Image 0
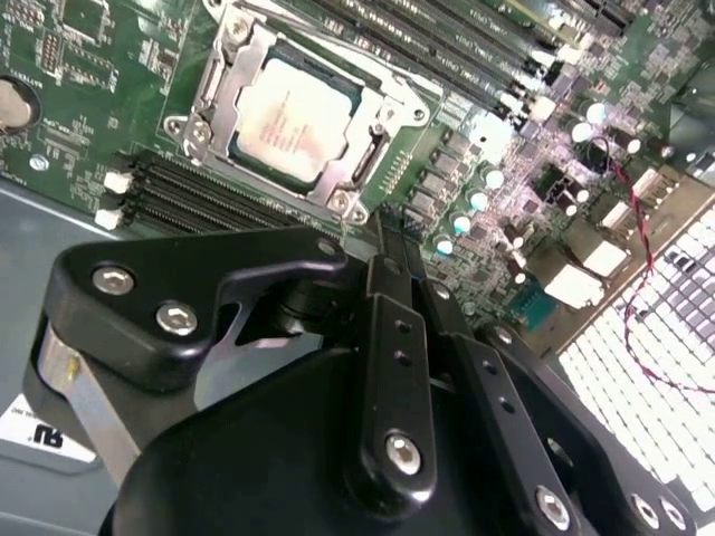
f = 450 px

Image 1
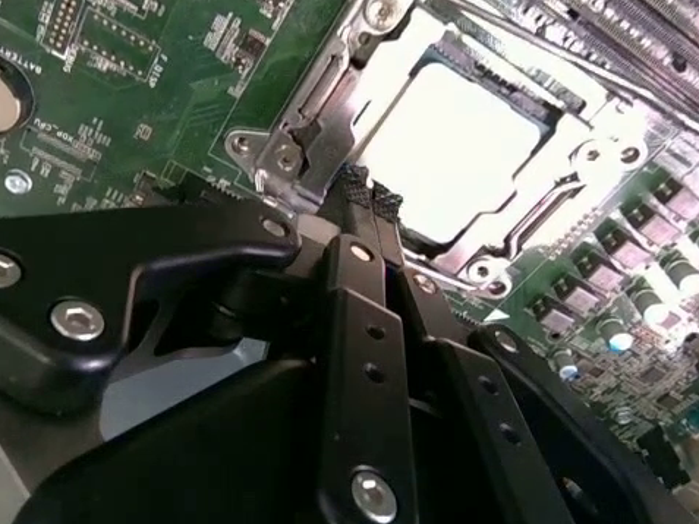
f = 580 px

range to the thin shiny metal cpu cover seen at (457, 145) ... 16 cm
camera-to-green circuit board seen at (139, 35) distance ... 15 cm
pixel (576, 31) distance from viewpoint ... 15 cm
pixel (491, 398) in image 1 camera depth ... 9 cm
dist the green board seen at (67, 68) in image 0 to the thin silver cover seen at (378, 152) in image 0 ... 14 cm
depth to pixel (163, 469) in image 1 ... 6 cm
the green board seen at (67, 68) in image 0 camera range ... 19 cm
